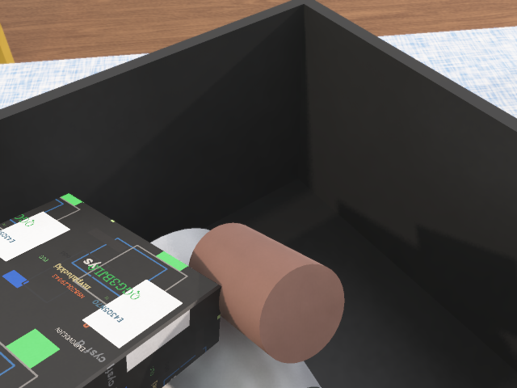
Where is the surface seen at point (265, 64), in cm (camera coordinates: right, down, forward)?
(0.3, -6.5, 29.5)

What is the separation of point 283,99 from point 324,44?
0.042 m

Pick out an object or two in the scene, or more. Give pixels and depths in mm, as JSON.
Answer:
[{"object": "cylinder", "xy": [271, 291], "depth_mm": 178}]

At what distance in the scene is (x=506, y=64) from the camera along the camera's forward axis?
18.11 inches

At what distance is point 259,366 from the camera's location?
0.215 meters

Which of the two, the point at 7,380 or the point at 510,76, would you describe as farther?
the point at 510,76

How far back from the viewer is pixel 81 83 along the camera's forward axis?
24.3cm

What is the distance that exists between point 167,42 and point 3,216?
152.5 cm

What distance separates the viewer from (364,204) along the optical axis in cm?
32.0

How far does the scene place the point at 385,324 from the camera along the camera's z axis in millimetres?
294

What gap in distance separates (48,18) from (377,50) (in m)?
1.779

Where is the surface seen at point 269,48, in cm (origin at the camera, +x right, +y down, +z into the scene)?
(0.5, -7.2, 29.1)

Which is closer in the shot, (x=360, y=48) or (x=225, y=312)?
(x=225, y=312)

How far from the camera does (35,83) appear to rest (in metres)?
0.456

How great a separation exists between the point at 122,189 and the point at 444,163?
15.0cm

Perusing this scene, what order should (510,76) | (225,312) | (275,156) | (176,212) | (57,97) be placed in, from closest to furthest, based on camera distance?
(225,312), (57,97), (176,212), (275,156), (510,76)

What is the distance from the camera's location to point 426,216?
0.280 meters

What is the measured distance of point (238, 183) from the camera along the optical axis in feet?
1.108
